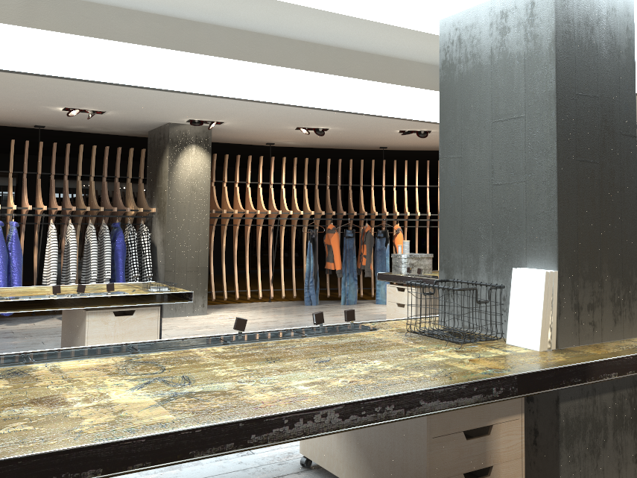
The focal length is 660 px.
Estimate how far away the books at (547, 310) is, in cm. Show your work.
Endpoints: (556, 271), (541, 351)
Physical span ≈ 38.8 cm
Span in pixels = √((556 − 541)² + (351 − 271)²) = 81 px
Distance from the camera = focal length × physical span / span in pixels = 660 × 38.8 / 81 = 316.1 cm
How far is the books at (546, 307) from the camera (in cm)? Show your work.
Endpoints: (554, 273), (538, 350)
Physical span ≈ 37.5 cm
Span in pixels = √((554 − 538)² + (350 − 273)²) = 79 px
Distance from the camera = focal length × physical span / span in pixels = 660 × 37.5 / 79 = 313.3 cm
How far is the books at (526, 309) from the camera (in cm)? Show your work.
Endpoints: (535, 268), (527, 349)
Physical span ≈ 38.4 cm
Span in pixels = √((535 − 527)² + (349 − 268)²) = 81 px
Distance from the camera = focal length × physical span / span in pixels = 660 × 38.4 / 81 = 312.9 cm
